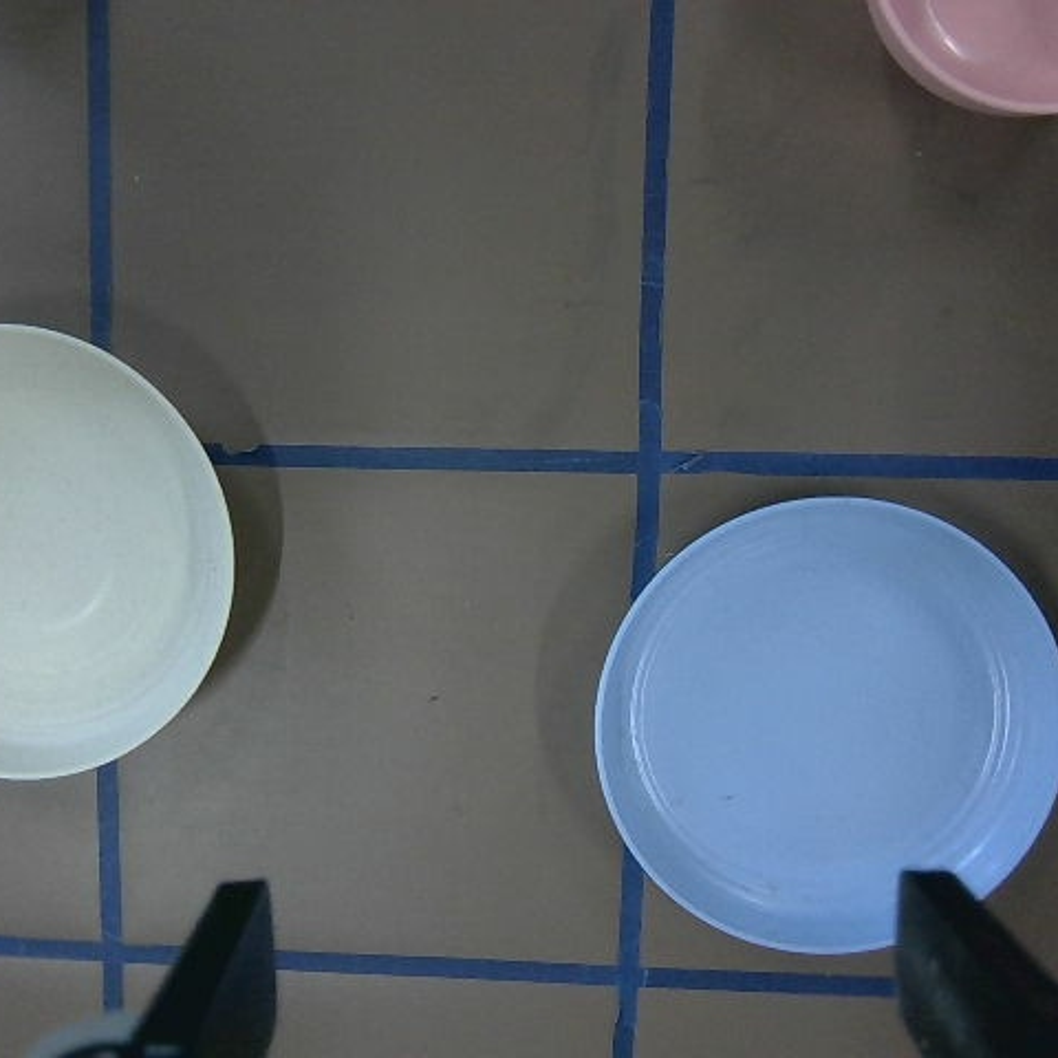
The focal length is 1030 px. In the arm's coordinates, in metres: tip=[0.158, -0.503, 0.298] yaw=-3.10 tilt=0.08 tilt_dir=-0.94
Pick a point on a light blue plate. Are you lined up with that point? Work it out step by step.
Light blue plate: at (834, 724)
Spot straight below the gripper: (564, 628)
Error right in the image ≈ 0.119 m
Error up in the image ≈ -0.045 m
Image right, in the arm's axes = (cos(yaw), sin(yaw)) = (cos(-3.10), sin(-3.10)) = (-0.999, -0.042)
Image up, in the arm's axes = (-sin(yaw), cos(yaw)) = (0.042, -0.999)
Move = error right × image right + error up × image up = 0.119 × (-0.999, -0.042) + (-0.045) × (0.042, -0.999) = (-0.121, 0.040) m
Goal = tip + move = (0.158, -0.503) + (-0.121, 0.040) = (0.037, -0.463) m
Distance to move = √((-0.121)² + 0.040²) = 0.127 m
Lined up (within 0.02 m)? 0.127 ≥ 0.02, so no
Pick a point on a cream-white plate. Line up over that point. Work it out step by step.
Cream-white plate: at (9, 549)
Spot straight below the gripper: (564, 628)
Error right in the image ≈ -0.254 m
Error up in the image ≈ 0.041 m
Image right, in the arm's axes = (cos(yaw), sin(yaw)) = (cos(-3.10), sin(-3.10)) = (-0.999, -0.042)
Image up, in the arm's axes = (-sin(yaw), cos(yaw)) = (0.042, -0.999)
Move = error right × image right + error up × image up = -0.254 × (-0.999, -0.042) + 0.041 × (0.042, -0.999) = (0.255, -0.030) m
Goal = tip + move = (0.158, -0.503) + (0.255, -0.030) = (0.413, -0.533) m
Distance to move = √(0.255² + (-0.030)²) = 0.257 m
Already lined up (within 0.02 m)? 0.257 ≥ 0.02, so no
